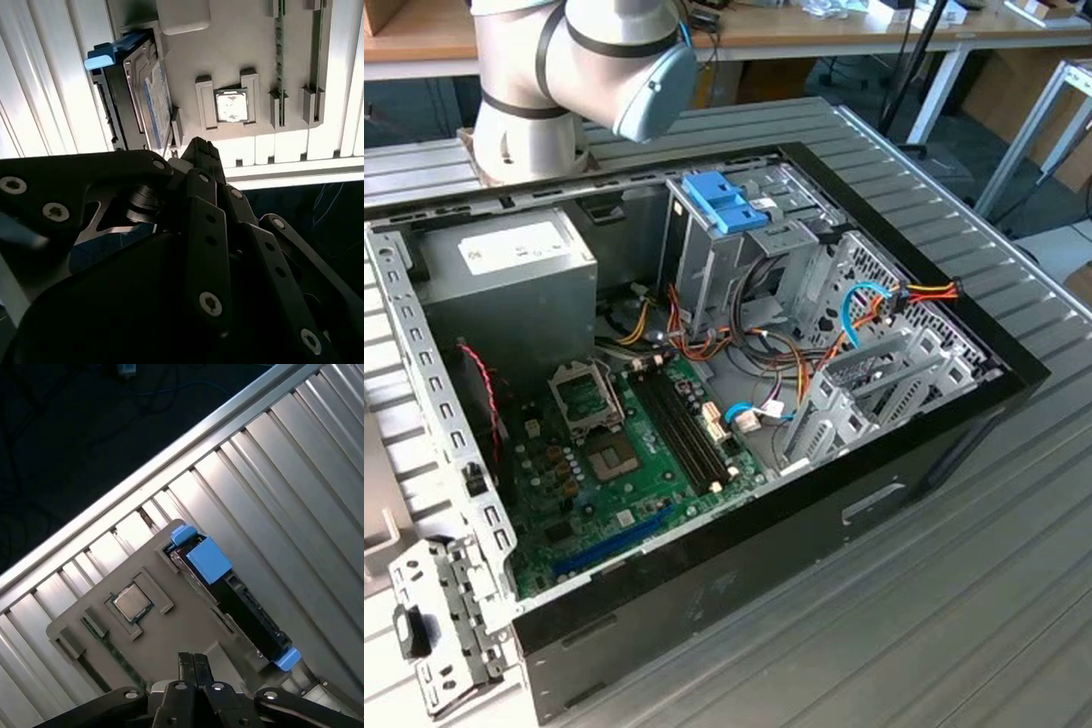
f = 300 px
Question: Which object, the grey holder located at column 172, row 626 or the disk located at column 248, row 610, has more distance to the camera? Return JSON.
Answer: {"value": "grey holder"}

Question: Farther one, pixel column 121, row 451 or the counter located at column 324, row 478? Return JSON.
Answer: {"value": "pixel column 121, row 451"}

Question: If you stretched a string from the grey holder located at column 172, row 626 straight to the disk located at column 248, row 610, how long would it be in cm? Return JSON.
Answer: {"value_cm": 16.1}

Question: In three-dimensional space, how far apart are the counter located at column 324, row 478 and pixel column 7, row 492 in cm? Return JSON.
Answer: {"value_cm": 116.4}

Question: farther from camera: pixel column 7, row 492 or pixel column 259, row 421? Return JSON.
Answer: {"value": "pixel column 7, row 492"}

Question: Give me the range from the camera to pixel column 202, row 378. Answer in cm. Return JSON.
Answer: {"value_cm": 120.5}

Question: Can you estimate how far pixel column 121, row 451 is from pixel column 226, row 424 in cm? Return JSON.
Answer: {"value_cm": 88.9}

